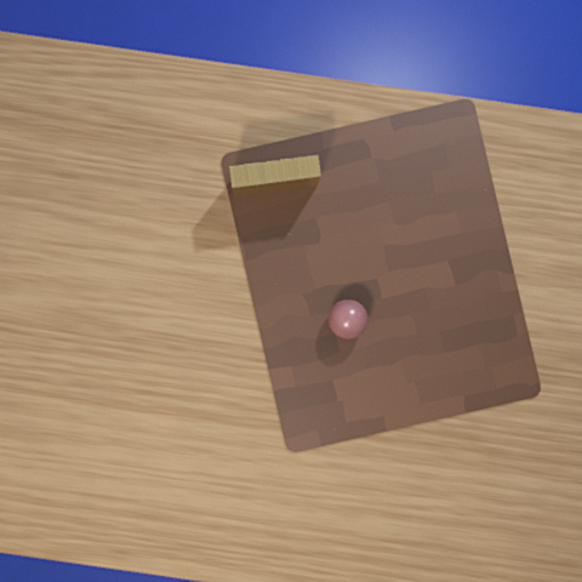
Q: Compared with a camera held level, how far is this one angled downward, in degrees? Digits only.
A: 88
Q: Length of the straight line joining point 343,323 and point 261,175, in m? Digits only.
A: 0.18
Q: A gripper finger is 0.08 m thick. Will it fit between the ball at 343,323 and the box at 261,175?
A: yes
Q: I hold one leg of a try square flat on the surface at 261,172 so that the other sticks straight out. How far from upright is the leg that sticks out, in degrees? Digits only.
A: 0
